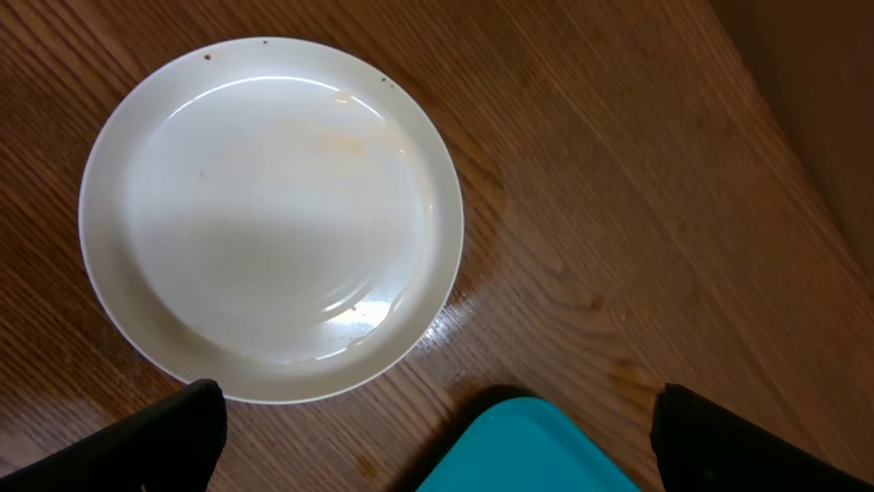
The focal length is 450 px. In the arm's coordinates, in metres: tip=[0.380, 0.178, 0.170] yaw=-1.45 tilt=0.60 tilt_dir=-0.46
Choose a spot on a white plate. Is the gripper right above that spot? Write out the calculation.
White plate: at (271, 219)
Spot straight below the gripper: (334, 314)
Error right in the image ≈ -0.036 m
Error up in the image ≈ 0.054 m
Image right, in the arm's axes = (cos(yaw), sin(yaw)) = (cos(-1.45), sin(-1.45)) = (0.121, -0.993)
Image up, in the arm's axes = (-sin(yaw), cos(yaw)) = (0.993, 0.121)
Move = error right × image right + error up × image up = -0.036 × (0.121, -0.993) + 0.054 × (0.993, 0.121) = (0.049, 0.042) m
Target = tip + move = (0.380, 0.178) + (0.049, 0.042) = (0.429, 0.220) m
Distance to move = √(0.049² + 0.042²) = 0.065 m
Lined up (within 0.02 m)? 0.065 ≥ 0.02, so no
